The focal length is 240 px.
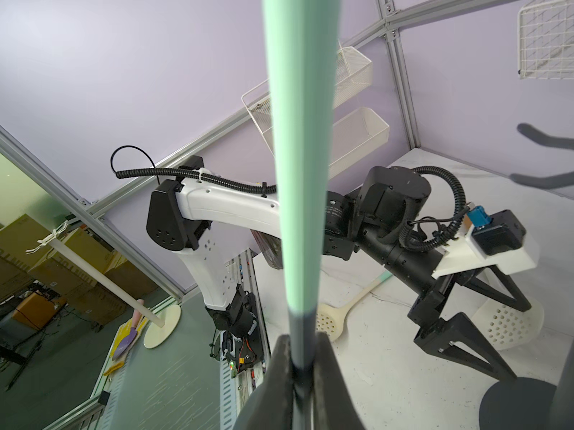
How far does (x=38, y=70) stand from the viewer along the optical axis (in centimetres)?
58.3

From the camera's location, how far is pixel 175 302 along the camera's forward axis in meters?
0.92

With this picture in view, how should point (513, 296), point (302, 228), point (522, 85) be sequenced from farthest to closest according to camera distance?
point (522, 85), point (513, 296), point (302, 228)

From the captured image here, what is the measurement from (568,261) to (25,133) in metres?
1.19

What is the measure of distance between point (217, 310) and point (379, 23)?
84.8 centimetres

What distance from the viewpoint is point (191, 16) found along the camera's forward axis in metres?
0.60

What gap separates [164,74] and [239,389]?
2.422ft

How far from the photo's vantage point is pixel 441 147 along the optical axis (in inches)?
30.44

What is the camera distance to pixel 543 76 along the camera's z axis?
28.6cm

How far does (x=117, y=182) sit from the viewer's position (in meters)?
0.72

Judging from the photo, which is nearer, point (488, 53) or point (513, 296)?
point (513, 296)

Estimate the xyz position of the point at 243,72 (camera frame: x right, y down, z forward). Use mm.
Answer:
(-119, -370, 672)

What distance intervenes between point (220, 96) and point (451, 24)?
602mm

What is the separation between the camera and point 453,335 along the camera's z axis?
23.4 centimetres

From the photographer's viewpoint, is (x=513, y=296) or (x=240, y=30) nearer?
(x=513, y=296)

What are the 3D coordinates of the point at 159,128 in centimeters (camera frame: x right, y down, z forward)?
(-35.3, -22.4, 68.8)

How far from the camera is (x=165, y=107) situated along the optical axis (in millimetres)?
669
